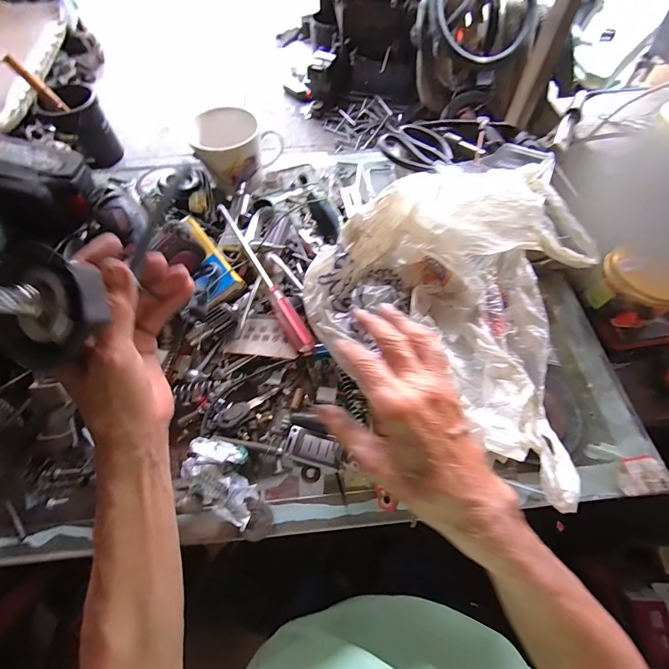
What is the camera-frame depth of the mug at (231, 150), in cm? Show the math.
Edge pixels: (207, 109), (258, 177)
Real size across the view ≈ 12.3 cm
Apparent size = √((258 − 207)² + (177 − 109)²) = 85 px
Focal length ≈ 340 px
Depth = focal length × real size ÷ apparent size = 340 × 12.3 ÷ 85 = 49.2 cm
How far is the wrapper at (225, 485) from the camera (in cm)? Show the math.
Edge pixels: (182, 463), (260, 500)
Real size across the view ≈ 7.9 cm
Apparent size = √((260 − 182)² + (500 − 463)²) = 86 px
Depth = focal length × real size ÷ apparent size = 340 × 7.9 ÷ 86 = 31.2 cm
